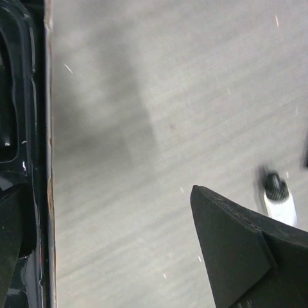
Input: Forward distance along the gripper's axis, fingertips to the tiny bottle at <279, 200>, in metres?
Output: The tiny bottle at <279, 200>: 0.031 m.
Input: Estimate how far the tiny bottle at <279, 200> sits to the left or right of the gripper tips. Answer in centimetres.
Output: That's 13.4 cm to the right.
